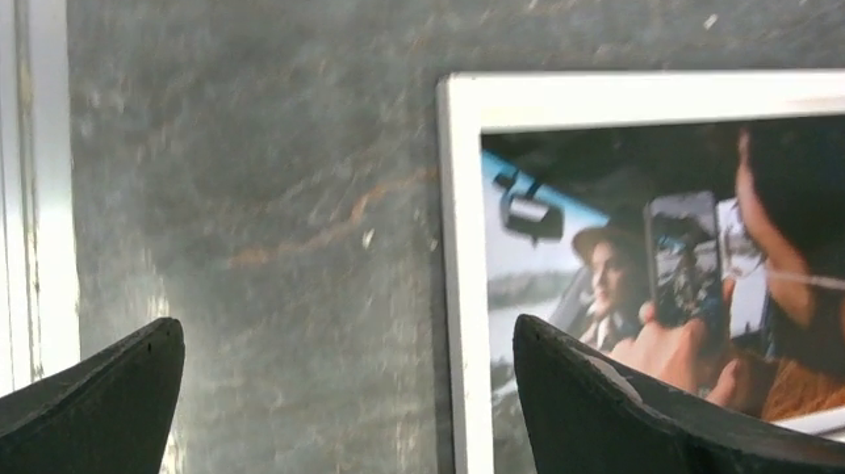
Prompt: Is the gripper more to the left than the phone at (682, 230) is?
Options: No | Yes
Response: Yes

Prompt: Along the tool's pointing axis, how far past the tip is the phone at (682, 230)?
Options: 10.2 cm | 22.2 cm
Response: 22.2 cm

